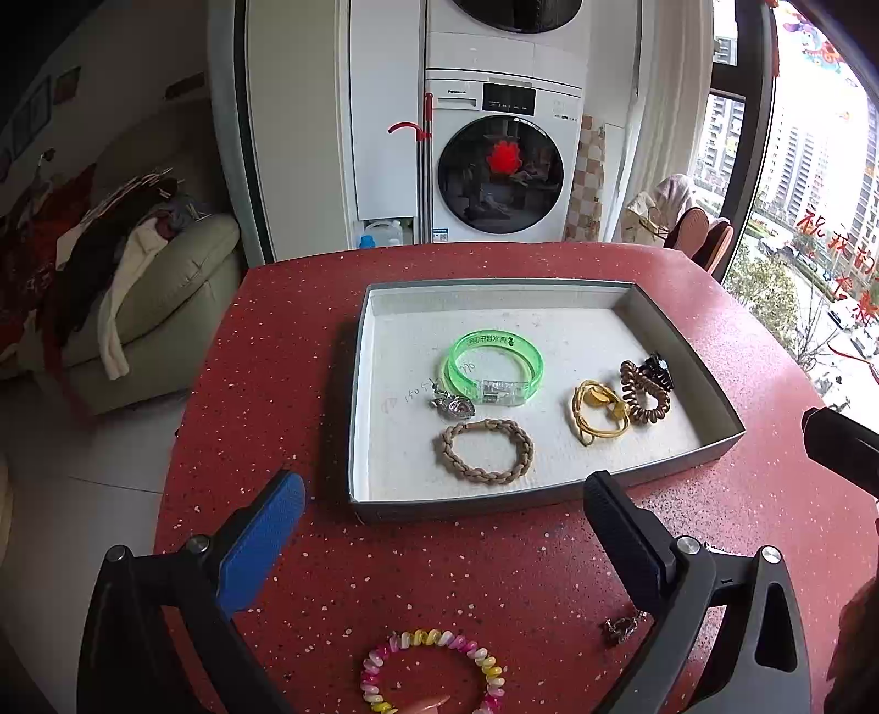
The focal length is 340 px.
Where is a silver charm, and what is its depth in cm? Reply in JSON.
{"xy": [456, 407], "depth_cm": 24.0}
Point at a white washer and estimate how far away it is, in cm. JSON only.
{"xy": [505, 137], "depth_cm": 100.3}
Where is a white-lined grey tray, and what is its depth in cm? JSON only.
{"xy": [584, 325], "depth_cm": 32.3}
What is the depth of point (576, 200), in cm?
126.0
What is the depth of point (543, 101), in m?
0.899
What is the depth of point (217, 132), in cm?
63.1
